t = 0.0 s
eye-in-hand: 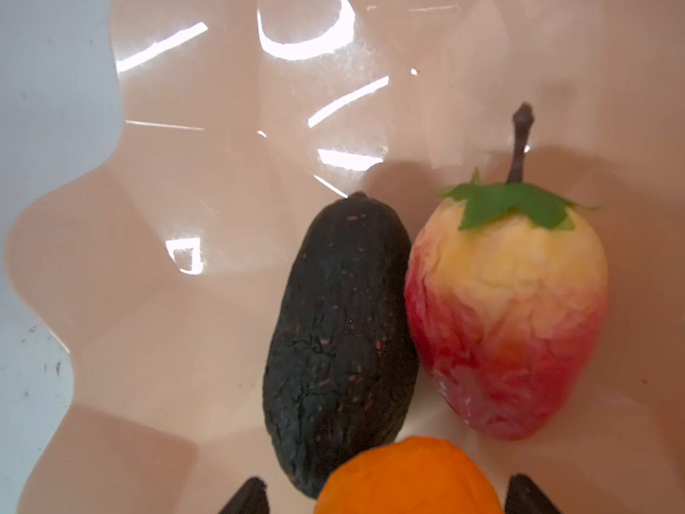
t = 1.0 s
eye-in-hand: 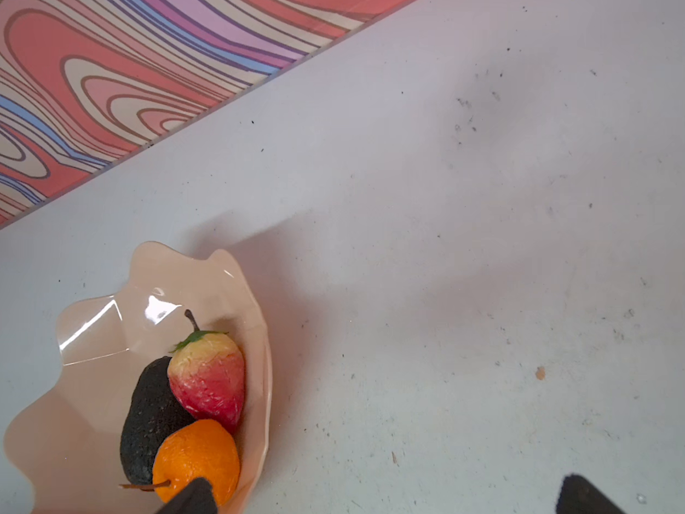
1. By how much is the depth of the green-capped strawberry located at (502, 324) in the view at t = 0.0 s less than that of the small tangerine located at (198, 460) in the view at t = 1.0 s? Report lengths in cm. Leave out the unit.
14.8
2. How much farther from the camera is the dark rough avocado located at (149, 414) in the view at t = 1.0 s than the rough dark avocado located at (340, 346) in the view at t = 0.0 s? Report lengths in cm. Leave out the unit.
16.4
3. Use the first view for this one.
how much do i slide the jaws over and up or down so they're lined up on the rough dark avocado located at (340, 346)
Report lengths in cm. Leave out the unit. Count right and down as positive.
(-1.1, -2.4)
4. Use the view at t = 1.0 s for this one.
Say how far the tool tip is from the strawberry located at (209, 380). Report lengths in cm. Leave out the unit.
20.7
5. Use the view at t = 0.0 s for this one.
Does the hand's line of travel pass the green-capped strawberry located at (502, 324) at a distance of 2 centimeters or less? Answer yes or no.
No
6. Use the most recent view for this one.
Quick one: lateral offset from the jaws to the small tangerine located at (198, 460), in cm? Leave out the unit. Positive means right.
-11.4
